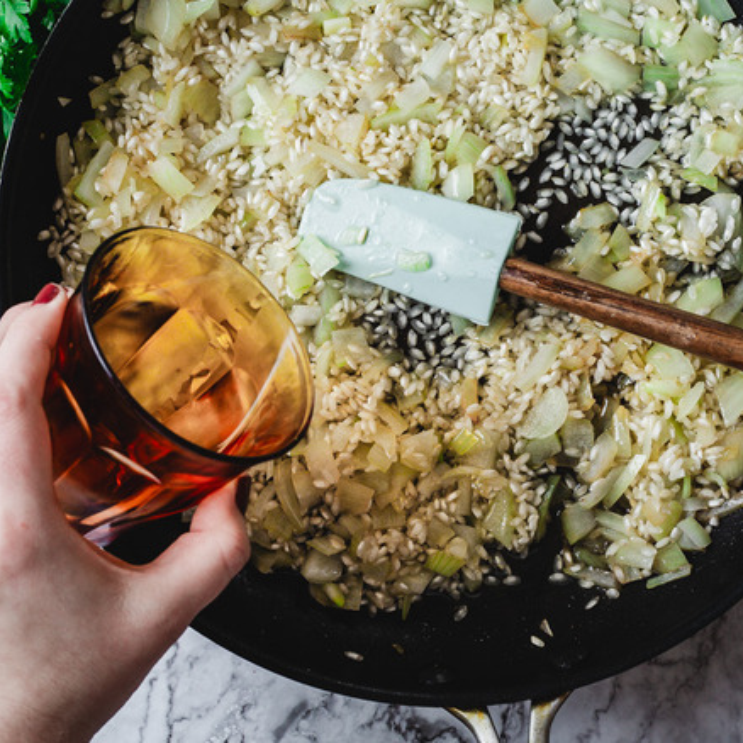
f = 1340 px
Which of these is closer to the viewer: the glass tumbler @ (167, 380) or the mint green spatula head @ (413, 243)? -> the glass tumbler
How far should the jaws open to grab the glass tumbler @ (167, 380)? -> ~7.4 centimetres
Estimate the camera's range to the rubber spatula @ (477, 268). -> ~44.3 centimetres
the mint green spatula head @ (413, 243), width -> ~3.4 centimetres
What length does the mint green spatula head @ (413, 243) have? -> ~6.9 centimetres
In the real world, how long is the glass rim @ (131, 397)? -> ~7.0 centimetres
